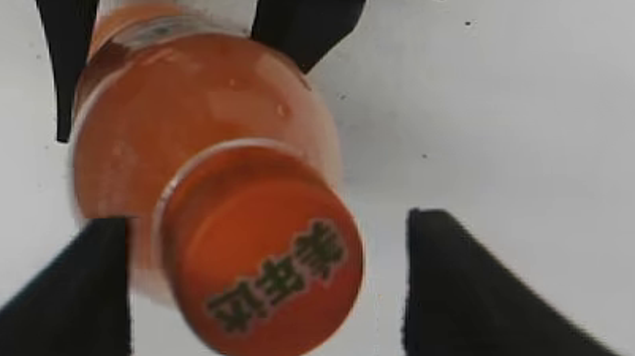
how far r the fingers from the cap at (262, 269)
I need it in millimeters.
10

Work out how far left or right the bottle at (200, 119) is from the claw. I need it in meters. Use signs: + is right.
-0.012

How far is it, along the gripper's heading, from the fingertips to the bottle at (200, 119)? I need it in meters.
0.026

